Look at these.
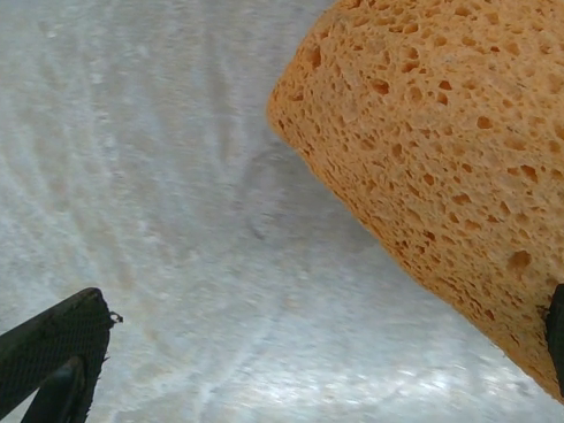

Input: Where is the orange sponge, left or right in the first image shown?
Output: right
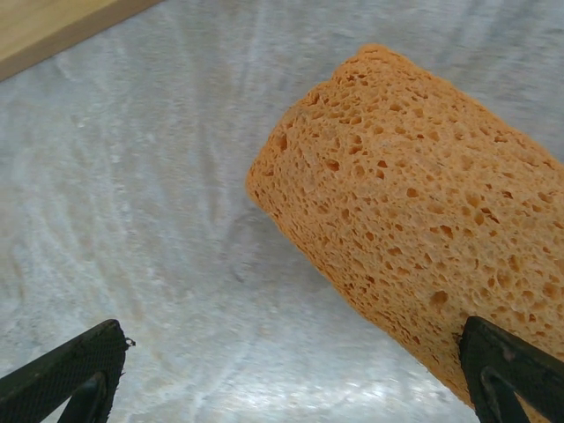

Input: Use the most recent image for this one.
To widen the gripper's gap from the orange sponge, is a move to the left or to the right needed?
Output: left
